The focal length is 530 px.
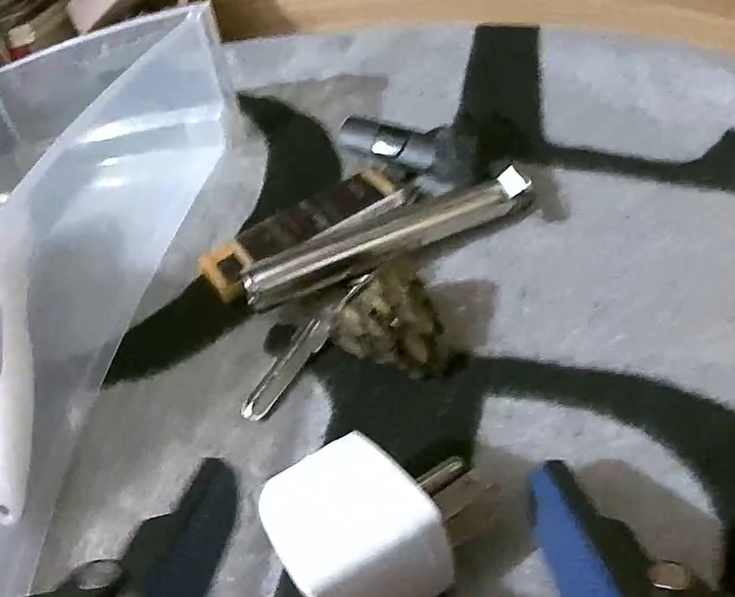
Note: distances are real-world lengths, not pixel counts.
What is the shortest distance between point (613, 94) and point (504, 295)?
0.15 m

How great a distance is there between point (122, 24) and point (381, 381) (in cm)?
21.5

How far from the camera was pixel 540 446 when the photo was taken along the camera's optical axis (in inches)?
5.18

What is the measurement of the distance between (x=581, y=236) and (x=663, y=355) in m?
0.06

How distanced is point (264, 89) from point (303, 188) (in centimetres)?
10.9

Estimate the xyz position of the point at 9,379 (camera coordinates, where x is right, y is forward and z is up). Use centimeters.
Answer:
(-10.4, 12.7, -2.1)

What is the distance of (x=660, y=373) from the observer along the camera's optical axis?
0.456ft

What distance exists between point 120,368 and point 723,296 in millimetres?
212

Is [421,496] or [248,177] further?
[248,177]

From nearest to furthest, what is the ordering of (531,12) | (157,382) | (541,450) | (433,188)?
1. (541,450)
2. (157,382)
3. (433,188)
4. (531,12)

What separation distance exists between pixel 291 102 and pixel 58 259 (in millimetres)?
171

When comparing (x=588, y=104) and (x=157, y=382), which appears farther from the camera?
(x=588, y=104)

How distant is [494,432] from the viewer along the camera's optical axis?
0.14 m

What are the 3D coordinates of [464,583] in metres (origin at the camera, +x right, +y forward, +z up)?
(0.023, 0.110, -0.067)

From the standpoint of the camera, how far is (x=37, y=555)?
0.13 m

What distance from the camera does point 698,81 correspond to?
0.23 meters

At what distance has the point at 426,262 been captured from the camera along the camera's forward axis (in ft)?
0.60

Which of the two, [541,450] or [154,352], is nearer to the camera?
[541,450]

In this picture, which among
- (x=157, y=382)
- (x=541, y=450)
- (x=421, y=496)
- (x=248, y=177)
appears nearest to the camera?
(x=421, y=496)

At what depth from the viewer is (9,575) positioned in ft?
0.37

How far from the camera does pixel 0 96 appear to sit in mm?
252

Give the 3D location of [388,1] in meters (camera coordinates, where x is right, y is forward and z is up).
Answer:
(0.014, 0.357, 0.225)

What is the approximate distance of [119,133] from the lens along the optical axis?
0.17 meters
